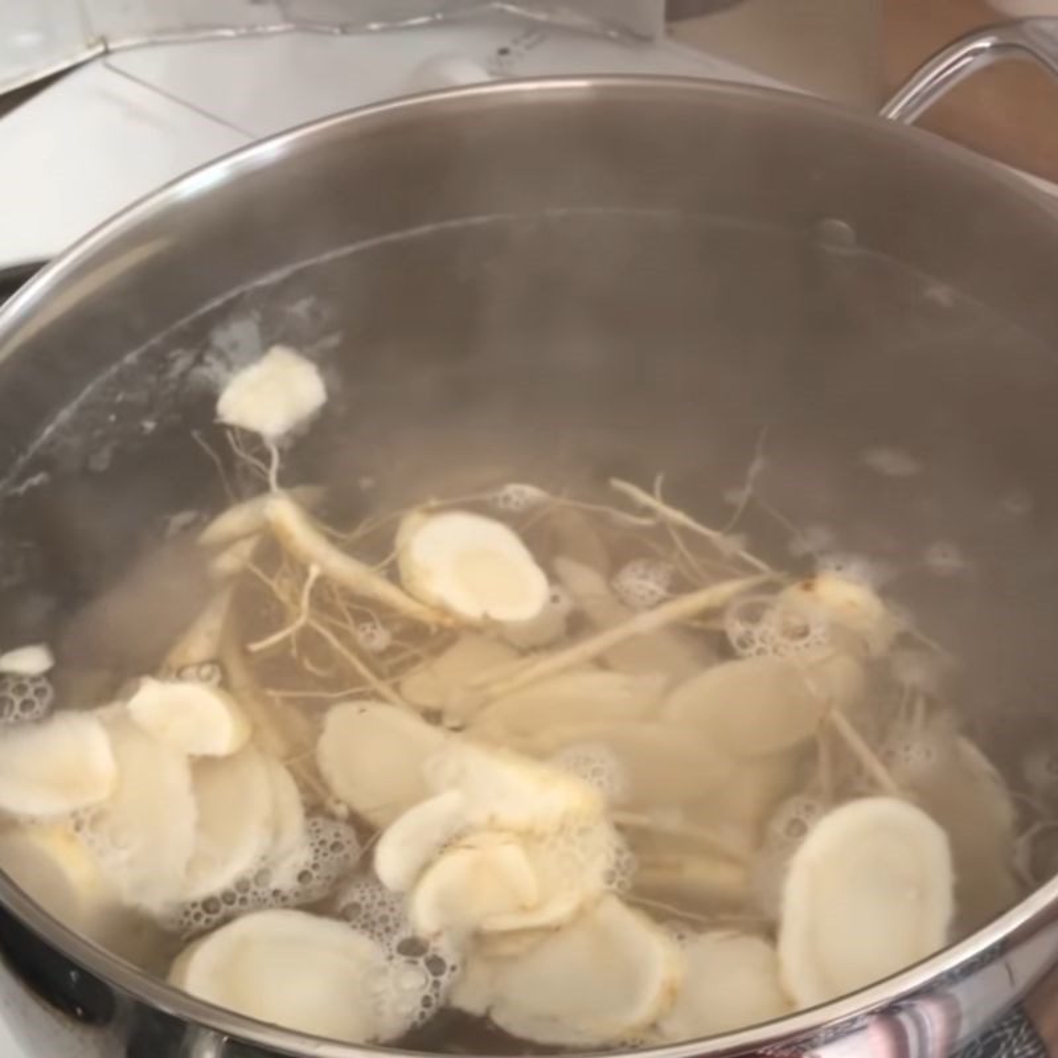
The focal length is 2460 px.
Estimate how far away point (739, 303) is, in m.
0.630
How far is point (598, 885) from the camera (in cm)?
50.6
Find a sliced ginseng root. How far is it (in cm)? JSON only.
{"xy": [304, 976], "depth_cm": 48.7}
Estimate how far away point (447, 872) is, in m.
0.504
